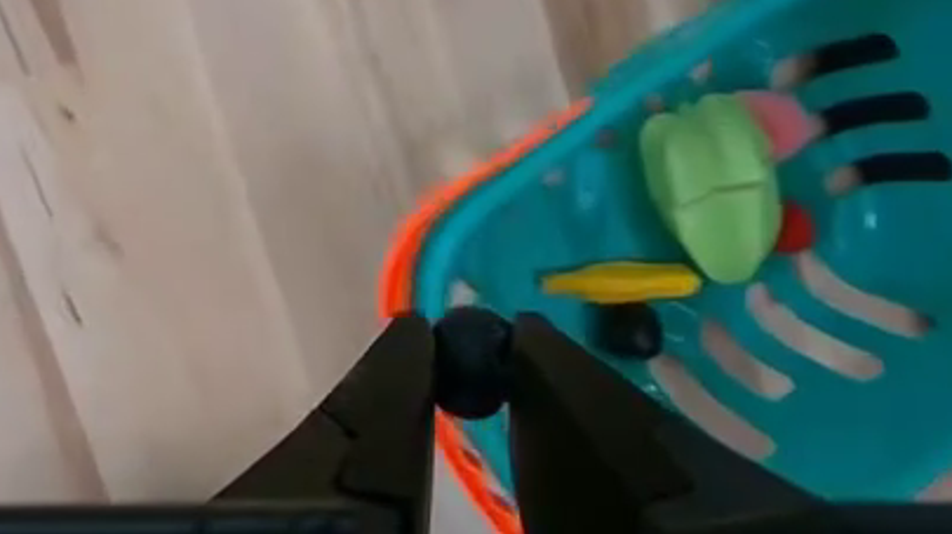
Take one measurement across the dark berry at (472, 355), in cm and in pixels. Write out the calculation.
Actual size ≈ 1.5 cm
Edges: (472, 306), (472, 417)
Size in the image = 417 - 306 = 111 px
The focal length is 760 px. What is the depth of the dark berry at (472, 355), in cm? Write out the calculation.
Depth = focal length · actual size / size in the image = 760 · 1.5 / 111 = 10.3 cm
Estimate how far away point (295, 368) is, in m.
0.305
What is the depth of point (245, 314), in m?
0.300
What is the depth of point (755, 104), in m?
0.304
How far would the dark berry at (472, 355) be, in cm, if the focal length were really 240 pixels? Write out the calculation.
Depth = focal length · actual size / size in the image = 240 · 1.5 / 111 = 3.2 cm
